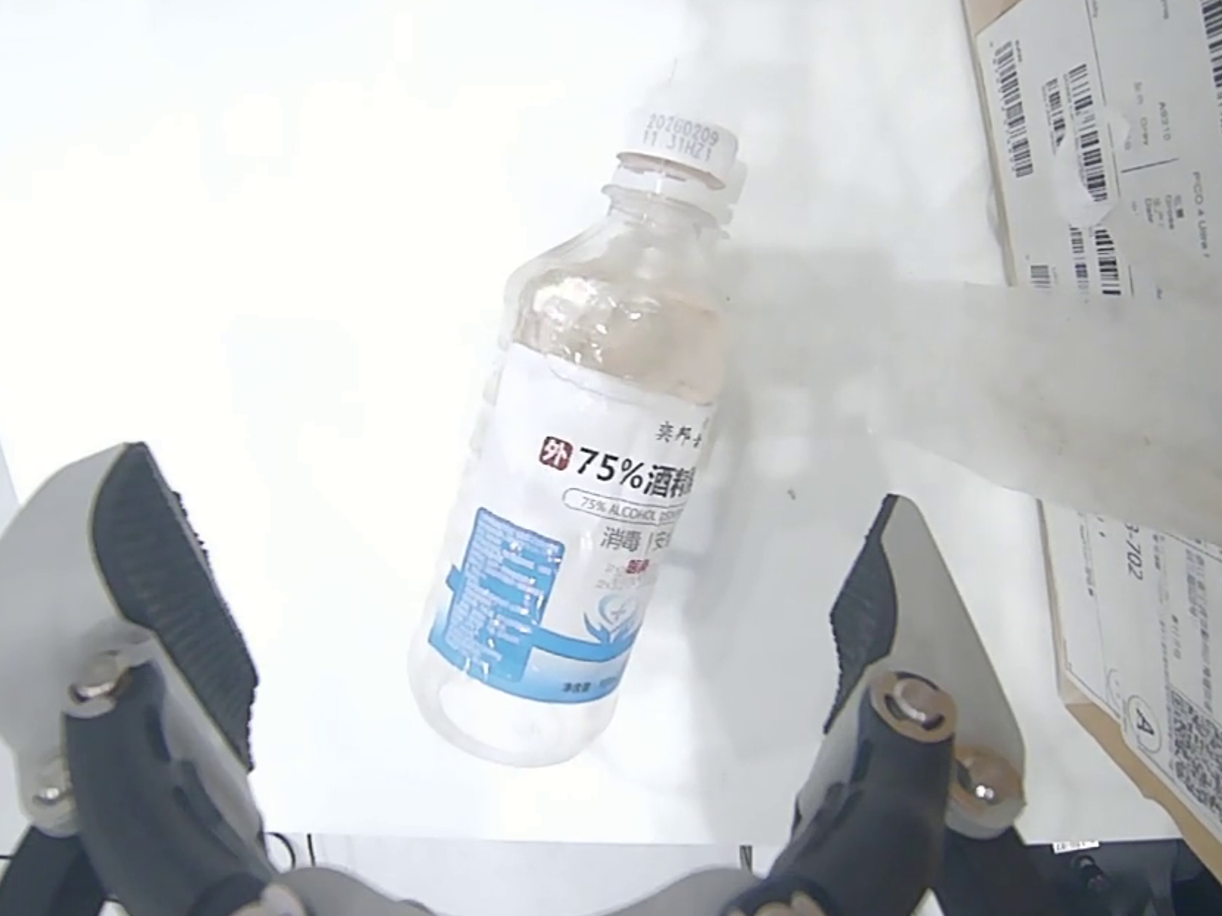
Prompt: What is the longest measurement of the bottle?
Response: 17.2 cm

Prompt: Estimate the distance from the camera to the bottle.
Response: 16.5 cm

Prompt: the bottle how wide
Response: 5.7 cm

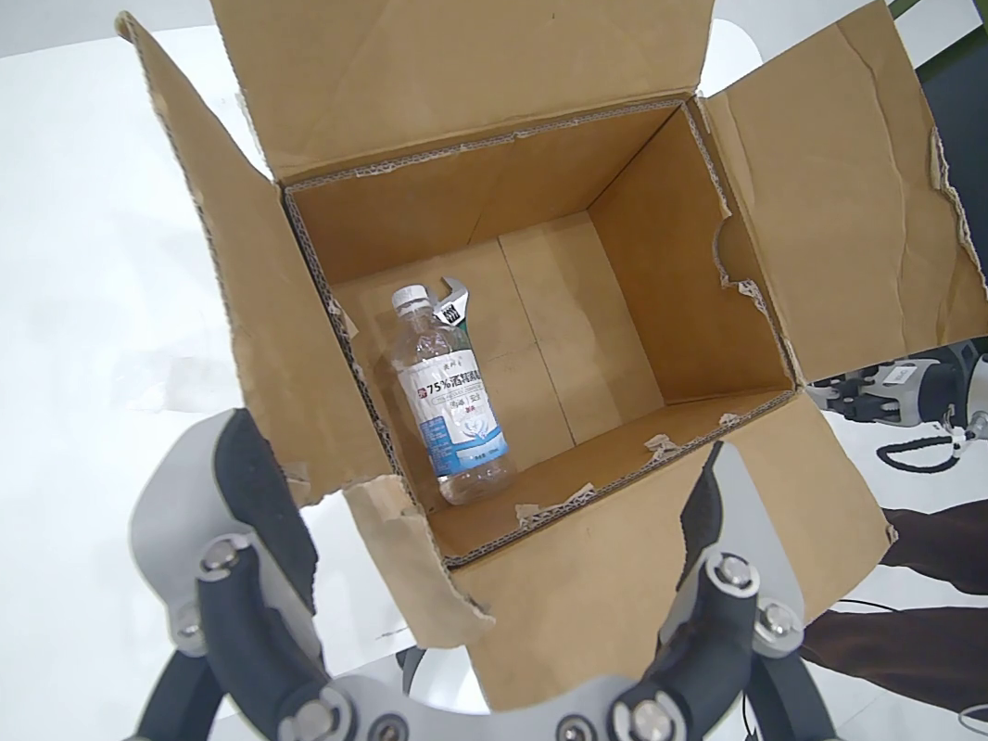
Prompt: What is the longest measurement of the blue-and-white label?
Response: 9.1 cm

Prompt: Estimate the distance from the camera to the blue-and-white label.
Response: 34.7 cm

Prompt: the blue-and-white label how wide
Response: 5.9 cm

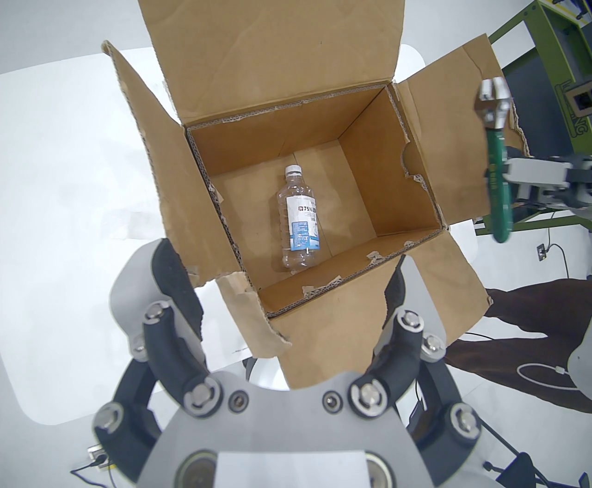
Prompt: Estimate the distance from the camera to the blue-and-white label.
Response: 36.8 cm

